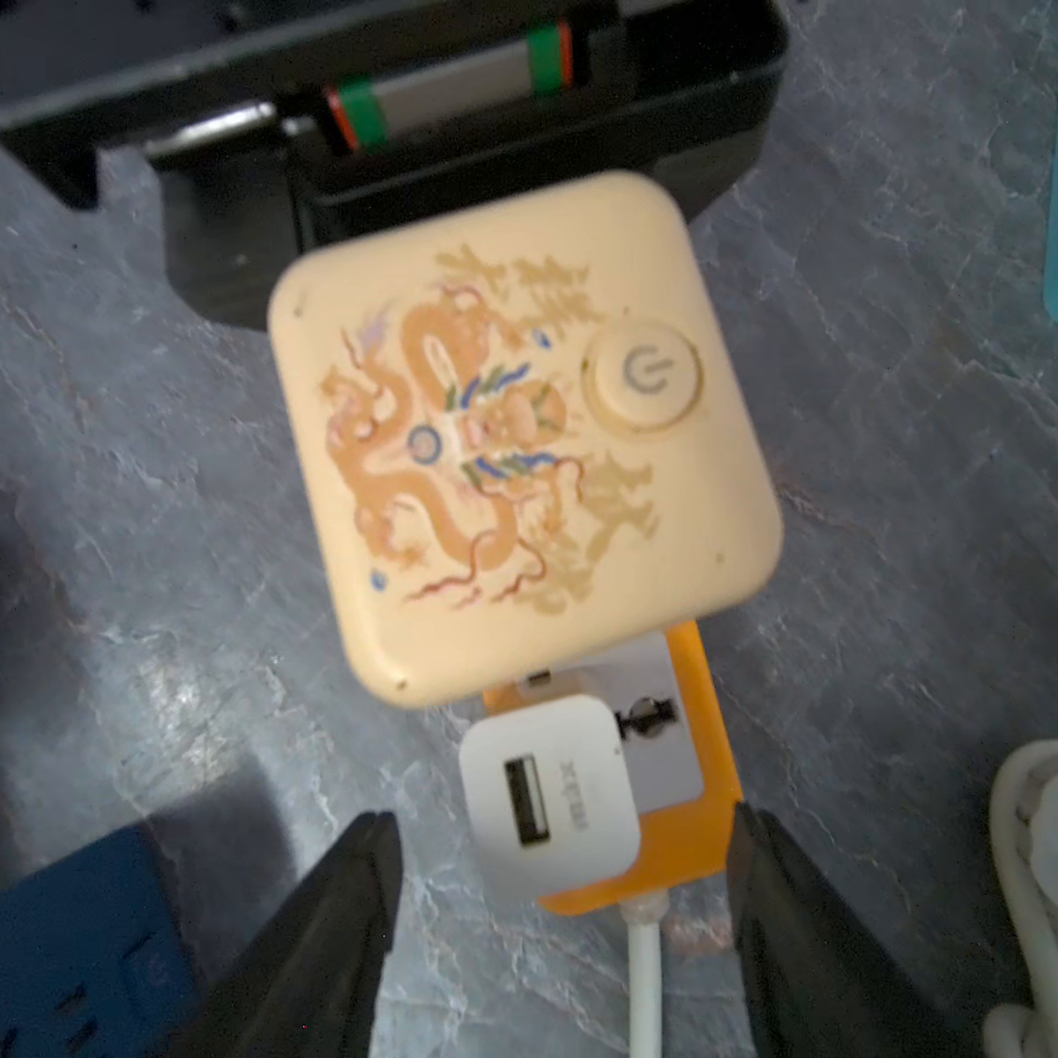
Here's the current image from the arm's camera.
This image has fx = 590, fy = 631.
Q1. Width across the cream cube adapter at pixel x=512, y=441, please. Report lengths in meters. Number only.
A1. 0.051

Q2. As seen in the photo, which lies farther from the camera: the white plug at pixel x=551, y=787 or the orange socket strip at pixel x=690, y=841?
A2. orange socket strip

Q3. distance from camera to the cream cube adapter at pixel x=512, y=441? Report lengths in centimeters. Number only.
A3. 6.7

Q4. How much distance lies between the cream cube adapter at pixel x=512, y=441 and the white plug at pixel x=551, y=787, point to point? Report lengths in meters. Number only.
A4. 0.051

